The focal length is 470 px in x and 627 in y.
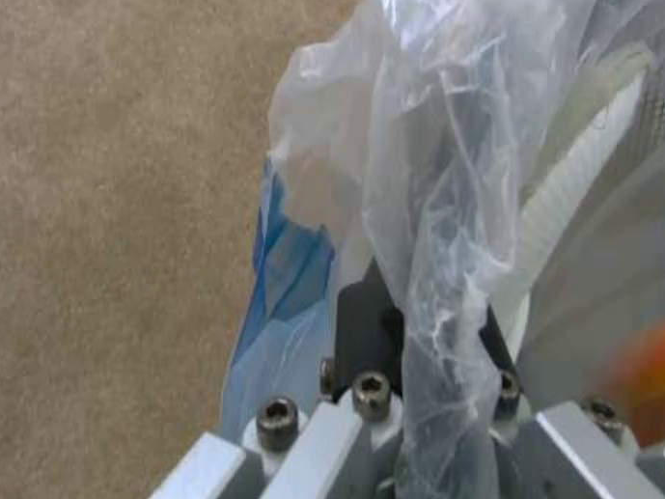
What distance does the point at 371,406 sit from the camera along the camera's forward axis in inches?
3.79

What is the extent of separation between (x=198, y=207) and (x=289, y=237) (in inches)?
11.22

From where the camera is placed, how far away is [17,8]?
1.567 feet

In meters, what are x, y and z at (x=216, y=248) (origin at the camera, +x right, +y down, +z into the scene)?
(-0.103, 0.000, 0.431)

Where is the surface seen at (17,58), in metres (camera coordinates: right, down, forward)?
(-0.291, -0.132, 0.456)

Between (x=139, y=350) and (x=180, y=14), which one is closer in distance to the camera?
(x=139, y=350)

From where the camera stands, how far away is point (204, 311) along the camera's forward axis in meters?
0.406

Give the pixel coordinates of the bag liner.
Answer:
(439, 141)

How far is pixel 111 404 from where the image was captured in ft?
1.181

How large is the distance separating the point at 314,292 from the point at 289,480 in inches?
4.15

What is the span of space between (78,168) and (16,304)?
0.341ft

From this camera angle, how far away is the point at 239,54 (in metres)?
0.526

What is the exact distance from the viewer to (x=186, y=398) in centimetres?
37.5

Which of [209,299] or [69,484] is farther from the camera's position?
[209,299]

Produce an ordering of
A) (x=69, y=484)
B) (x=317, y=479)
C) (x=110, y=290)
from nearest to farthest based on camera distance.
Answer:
(x=317, y=479)
(x=69, y=484)
(x=110, y=290)

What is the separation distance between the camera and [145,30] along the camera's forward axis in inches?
19.91

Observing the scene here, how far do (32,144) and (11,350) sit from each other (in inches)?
5.68

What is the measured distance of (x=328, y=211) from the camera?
0.538 ft
